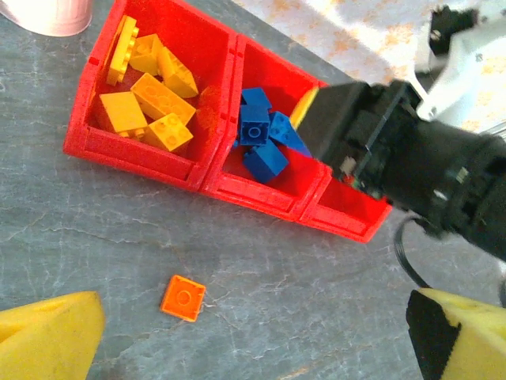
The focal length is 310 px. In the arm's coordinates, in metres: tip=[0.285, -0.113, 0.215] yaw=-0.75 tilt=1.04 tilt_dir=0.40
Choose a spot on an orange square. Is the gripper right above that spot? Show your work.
Orange square: at (183, 297)
Going straight down, the gripper lands at: (111, 328)
Gap right in the image ~ 0.055 m
Gap up in the image ~ 0.028 m
Image right, in the arm's axes = (cos(yaw), sin(yaw)) = (cos(-0.75), sin(-0.75)) = (0.732, -0.682)
Image up, in the arm's axes = (-sin(yaw), cos(yaw)) = (0.682, 0.732)
Move = gap right * image right + gap up * image up = 0.055 * (0.732, -0.682) + 0.028 * (0.682, 0.732) = (0.059, -0.017) m
Goal = tip + move = (0.285, -0.113) + (0.059, -0.017) = (0.344, -0.130) m
Length of the move = sqrt(0.059**2 + (-0.017)**2) = 0.061 m
Lined up (within 0.02 m)? 0.061 >= 0.02, so no
